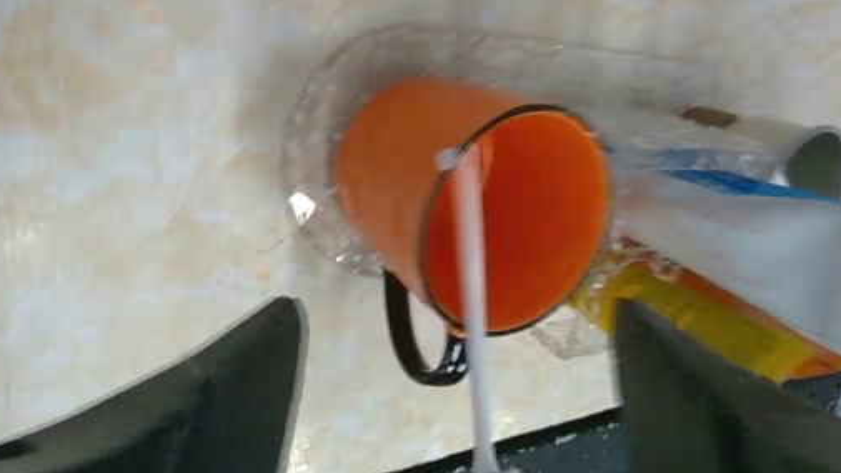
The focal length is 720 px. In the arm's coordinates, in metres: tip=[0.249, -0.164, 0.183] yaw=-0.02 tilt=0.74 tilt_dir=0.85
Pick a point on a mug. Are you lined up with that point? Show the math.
Mug: pixel (543, 172)
Where the gripper would land, going straight down: (236, 153)
Error right in the picture ≈ 0.110 m
Error up in the picture ≈ -0.010 m
Picture right, in the arm's axes = (cos(yaw), sin(yaw)) = (cos(-0.02), sin(-0.02)) = (1.000, -0.020)
Picture up, in the arm's axes = (-sin(yaw), cos(yaw)) = (0.020, 1.000)
Move = error right × picture right + error up × picture up = 0.110 × (1.000, -0.020) + (-0.010) × (0.020, 1.000) = (0.110, -0.012) m
New position = tip + move = (0.249, -0.164) + (0.110, -0.012) = (0.359, -0.176) m
Length of the move = √(0.110² + (-0.012)²) = 0.111 m
Lined up (within 0.02 m)? 0.111 ≥ 0.02, so no
